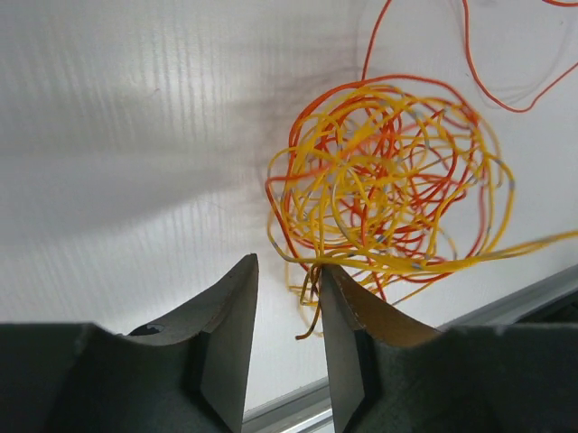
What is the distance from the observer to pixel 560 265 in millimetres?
407

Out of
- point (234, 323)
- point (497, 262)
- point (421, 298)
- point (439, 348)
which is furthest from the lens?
point (497, 262)

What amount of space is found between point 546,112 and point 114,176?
0.327m

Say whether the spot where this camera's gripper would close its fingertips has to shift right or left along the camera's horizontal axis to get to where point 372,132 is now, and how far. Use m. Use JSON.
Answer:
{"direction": "right", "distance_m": 0.053}

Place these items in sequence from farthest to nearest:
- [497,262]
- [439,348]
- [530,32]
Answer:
[497,262], [530,32], [439,348]

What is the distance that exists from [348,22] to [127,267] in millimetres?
169

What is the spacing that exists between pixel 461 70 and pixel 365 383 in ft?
0.760

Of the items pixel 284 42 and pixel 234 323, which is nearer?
pixel 234 323

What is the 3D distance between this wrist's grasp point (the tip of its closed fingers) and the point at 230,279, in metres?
0.037

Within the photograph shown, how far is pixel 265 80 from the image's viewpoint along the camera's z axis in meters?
0.173

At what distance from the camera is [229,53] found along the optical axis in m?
0.161

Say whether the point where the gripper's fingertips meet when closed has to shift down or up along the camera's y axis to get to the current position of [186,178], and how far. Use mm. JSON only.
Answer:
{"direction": "up", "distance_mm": 41}

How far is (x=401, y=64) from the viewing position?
0.203m

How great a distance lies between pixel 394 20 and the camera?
0.622ft

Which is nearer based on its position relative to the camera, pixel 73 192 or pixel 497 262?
pixel 73 192

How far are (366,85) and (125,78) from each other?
124 mm

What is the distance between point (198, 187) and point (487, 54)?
20.9 cm

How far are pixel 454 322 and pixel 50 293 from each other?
33.7 centimetres

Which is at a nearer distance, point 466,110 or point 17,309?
point 17,309

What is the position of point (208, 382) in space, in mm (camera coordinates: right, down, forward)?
(-13, 30, 70)

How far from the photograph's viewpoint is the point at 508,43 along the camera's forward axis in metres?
0.233

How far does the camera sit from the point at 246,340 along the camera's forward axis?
11.8 cm

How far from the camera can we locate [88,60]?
141mm

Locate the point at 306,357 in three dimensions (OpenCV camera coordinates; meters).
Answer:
(0.022, 0.098, 0.267)

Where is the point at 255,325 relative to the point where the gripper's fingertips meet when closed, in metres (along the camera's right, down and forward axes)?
(-0.013, 0.047, 0.082)

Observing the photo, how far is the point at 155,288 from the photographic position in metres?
0.192

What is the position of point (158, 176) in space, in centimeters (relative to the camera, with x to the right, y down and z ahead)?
(-5.6, -2.4, 16.9)
